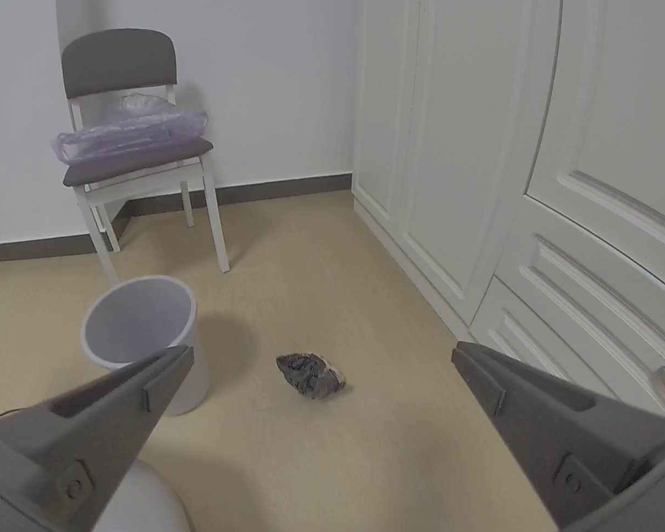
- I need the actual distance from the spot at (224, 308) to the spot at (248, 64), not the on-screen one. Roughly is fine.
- 95 centimetres
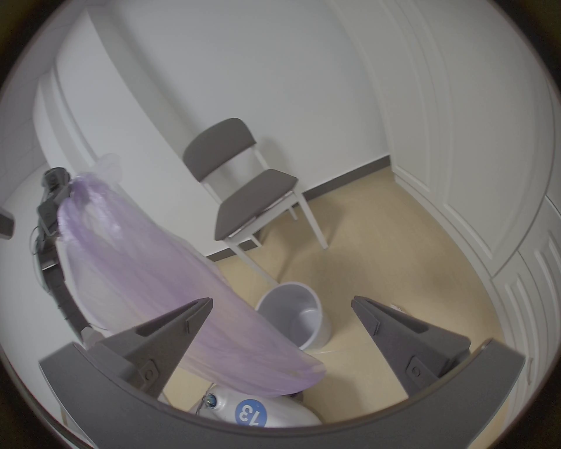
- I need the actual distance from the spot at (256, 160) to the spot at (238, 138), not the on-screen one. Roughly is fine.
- 27 centimetres
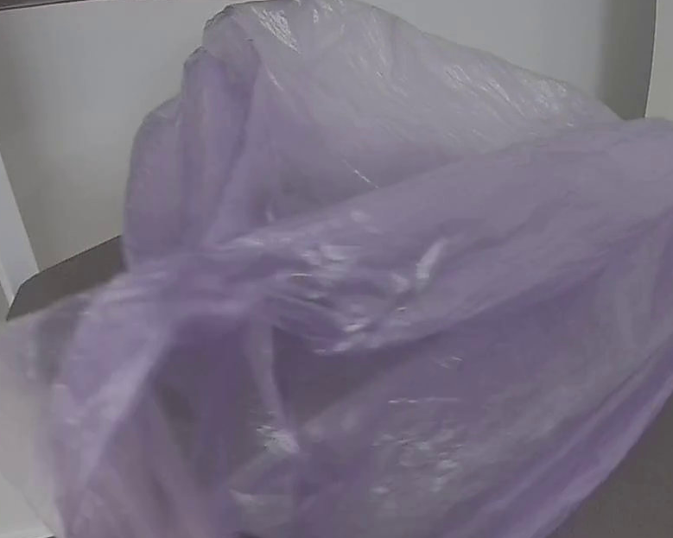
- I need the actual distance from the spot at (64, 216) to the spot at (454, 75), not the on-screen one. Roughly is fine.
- 49 centimetres
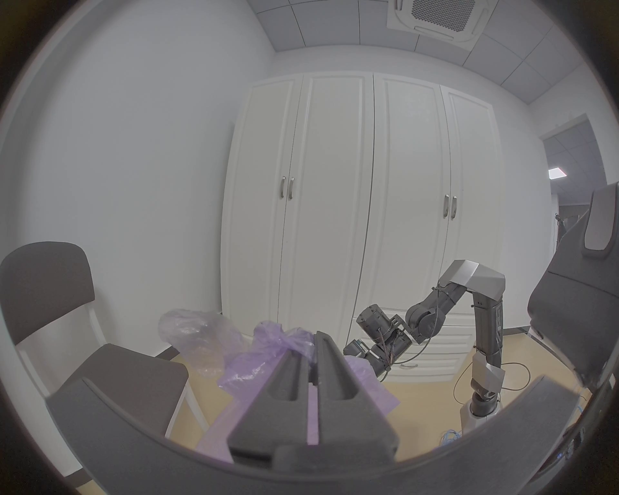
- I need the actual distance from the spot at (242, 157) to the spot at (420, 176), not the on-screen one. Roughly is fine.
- 92 centimetres
